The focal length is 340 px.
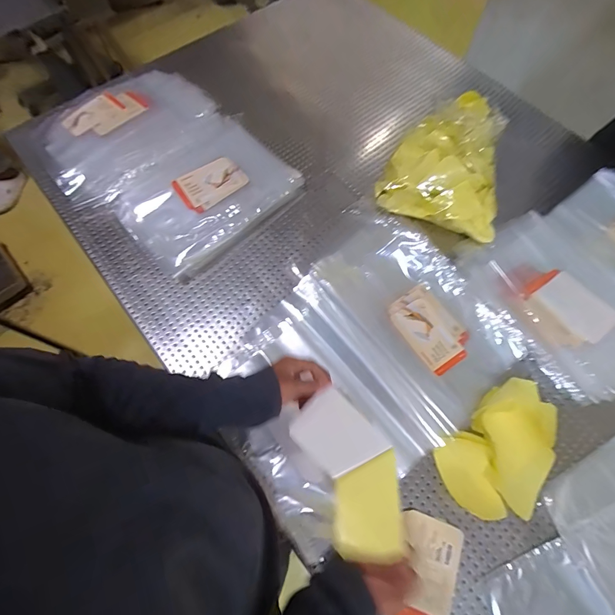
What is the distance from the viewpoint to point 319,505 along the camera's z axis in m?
0.525

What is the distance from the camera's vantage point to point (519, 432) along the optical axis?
1.825 ft

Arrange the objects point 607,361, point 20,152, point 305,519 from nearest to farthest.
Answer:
point 305,519, point 607,361, point 20,152

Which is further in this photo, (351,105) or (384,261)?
(351,105)

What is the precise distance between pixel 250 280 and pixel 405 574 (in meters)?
0.512

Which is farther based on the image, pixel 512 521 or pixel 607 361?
pixel 607 361

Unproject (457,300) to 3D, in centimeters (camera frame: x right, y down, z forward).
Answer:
(27.9, -1.4, 63.6)

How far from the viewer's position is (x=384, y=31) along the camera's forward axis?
3.563 ft

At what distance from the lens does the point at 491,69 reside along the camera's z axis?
1.372 m

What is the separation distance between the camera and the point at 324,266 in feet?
2.139

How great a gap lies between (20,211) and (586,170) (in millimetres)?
2067

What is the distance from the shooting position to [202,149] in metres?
0.723

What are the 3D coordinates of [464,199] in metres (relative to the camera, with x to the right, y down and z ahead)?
(0.309, -0.212, 0.673)

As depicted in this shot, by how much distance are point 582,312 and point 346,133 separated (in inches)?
41.39

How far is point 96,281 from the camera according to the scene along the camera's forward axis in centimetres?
169.6

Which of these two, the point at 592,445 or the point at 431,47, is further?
the point at 431,47

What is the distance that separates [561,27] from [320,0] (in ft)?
2.960

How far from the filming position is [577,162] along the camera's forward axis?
812mm

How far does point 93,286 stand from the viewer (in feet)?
5.540

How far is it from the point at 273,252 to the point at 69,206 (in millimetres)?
452

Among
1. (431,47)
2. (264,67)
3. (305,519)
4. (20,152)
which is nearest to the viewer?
(305,519)

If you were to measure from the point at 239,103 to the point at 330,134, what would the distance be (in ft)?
1.317

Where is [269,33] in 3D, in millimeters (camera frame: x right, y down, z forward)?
(-102, -736, 920)
